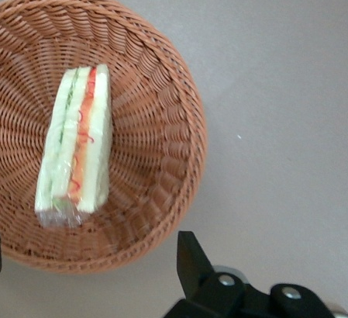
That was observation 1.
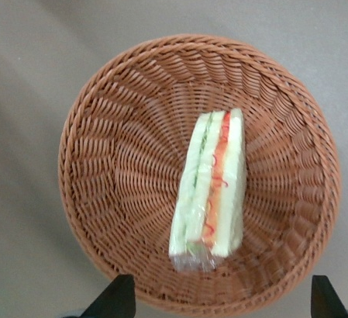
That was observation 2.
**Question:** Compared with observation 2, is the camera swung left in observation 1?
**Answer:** No.

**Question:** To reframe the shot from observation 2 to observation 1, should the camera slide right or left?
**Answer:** Right.

